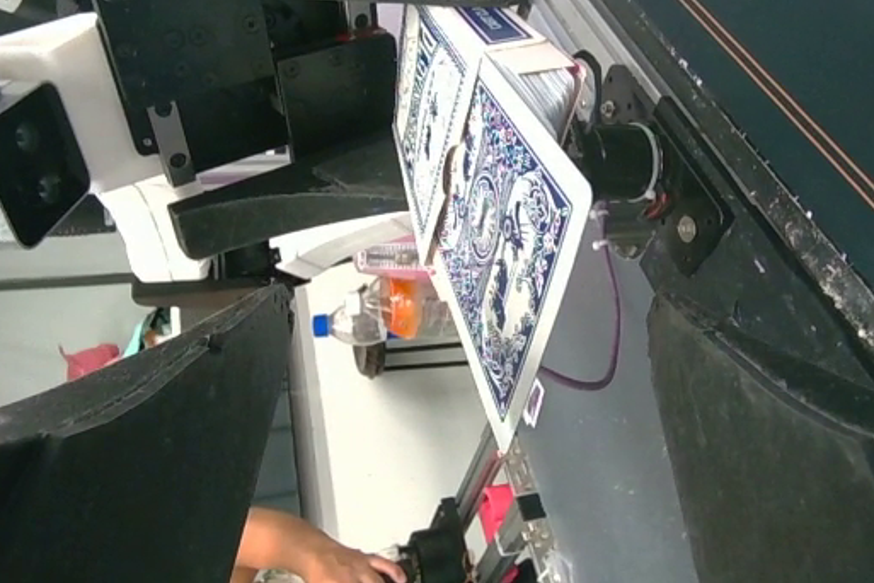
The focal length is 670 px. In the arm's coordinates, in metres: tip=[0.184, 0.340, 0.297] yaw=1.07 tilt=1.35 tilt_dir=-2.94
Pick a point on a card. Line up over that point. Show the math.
Card: pixel (518, 200)
Spot straight below the gripper: (494, 298)
Offset right in the image ≈ 0.006 m
Offset up in the image ≈ 0.023 m
Image right, in the arm's axes = (cos(yaw), sin(yaw)) = (cos(1.07), sin(1.07)) = (0.480, 0.877)
Image up, in the arm's axes = (-sin(yaw), cos(yaw)) = (-0.877, 0.480)
Move = offset right × image right + offset up × image up = 0.006 × (0.480, 0.877) + 0.023 × (-0.877, 0.480) = (-0.017, 0.016) m
New position = tip + move = (0.184, 0.340) + (-0.017, 0.016) = (0.167, 0.356) m
Length of the move = √((-0.017)² + 0.016²) = 0.023 m
Already lined up (within 0.02 m)? 0.023 ≥ 0.02, so no
